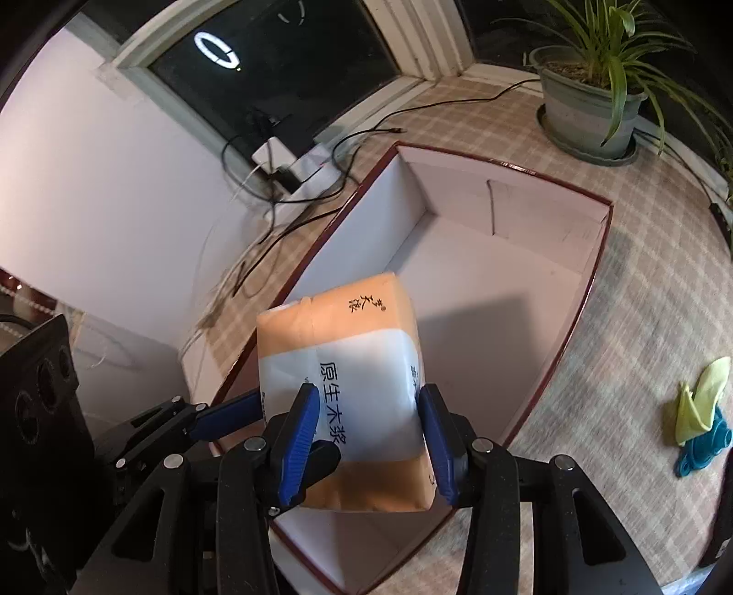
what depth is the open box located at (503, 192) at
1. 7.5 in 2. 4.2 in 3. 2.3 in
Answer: 1. 7.5 in
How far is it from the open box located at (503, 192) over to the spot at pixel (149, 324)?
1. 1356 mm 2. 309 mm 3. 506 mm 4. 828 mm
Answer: 3. 506 mm
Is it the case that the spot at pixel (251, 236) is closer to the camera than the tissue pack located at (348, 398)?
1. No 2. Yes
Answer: 1. No
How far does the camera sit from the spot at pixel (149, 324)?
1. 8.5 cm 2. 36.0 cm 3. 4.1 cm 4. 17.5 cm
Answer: 2. 36.0 cm
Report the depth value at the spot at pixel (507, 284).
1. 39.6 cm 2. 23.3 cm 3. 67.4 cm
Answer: 2. 23.3 cm
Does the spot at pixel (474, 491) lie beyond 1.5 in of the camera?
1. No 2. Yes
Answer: 2. Yes
